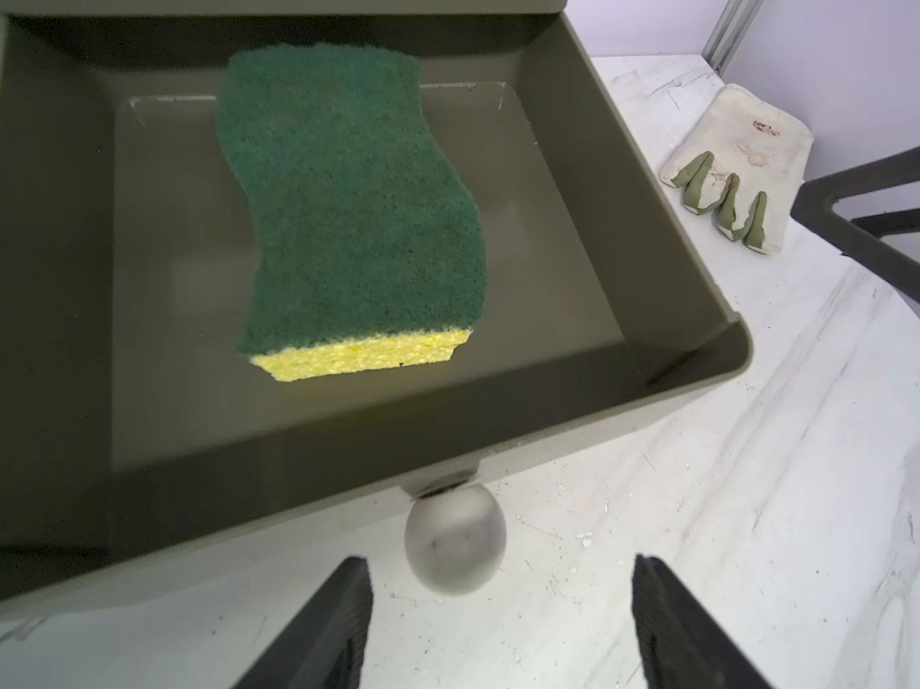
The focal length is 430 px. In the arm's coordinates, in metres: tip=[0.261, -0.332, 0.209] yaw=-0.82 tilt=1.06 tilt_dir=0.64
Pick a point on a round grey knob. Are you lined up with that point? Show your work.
Round grey knob: pixel (455, 525)
Where the gripper would land if it went straight down: (444, 617)
Error right in the picture ≈ -0.011 m (measured in the arm's xy plane; from this camera angle, the point appears right of the landing spot)
Error up in the picture ≈ 0.013 m
Picture right, in the arm's axes = (cos(yaw), sin(yaw)) = (cos(-0.82), sin(-0.82)) = (0.682, -0.731)
Picture up, in the arm's axes = (-sin(yaw), cos(yaw)) = (0.731, 0.682)
Move = error right × picture right + error up × picture up = -0.011 × (0.682, -0.731) + 0.013 × (0.731, 0.682) = (0.002, 0.017) m
Target = tip + move = (0.261, -0.332) + (0.002, 0.017) = (0.263, -0.315) m
Length of the move = √(0.002² + 0.017²) = 0.017 m
Lined up (within 0.02 m)? 0.017 < 0.02, so yes
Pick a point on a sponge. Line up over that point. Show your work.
Sponge: pixel (369, 292)
Where the gripper would land if it went straight down: (444, 617)
Error right in the picture ≈ -0.041 m
Error up in the picture ≈ 0.069 m
Picture right, in the arm's axes = (cos(yaw), sin(yaw)) = (cos(-0.82), sin(-0.82)) = (0.682, -0.731)
Picture up, in the arm's axes = (-sin(yaw), cos(yaw)) = (0.731, 0.682)
Move = error right × picture right + error up × picture up = -0.041 × (0.682, -0.731) + 0.069 × (0.731, 0.682) = (0.022, 0.077) m
Target = tip + move = (0.261, -0.332) + (0.022, 0.077) = (0.283, -0.255) m
Length of the move = √(0.022² + 0.077²) = 0.080 m
Lined up to begin with (within 0.02 m)? 0.080 ≥ 0.02, so no
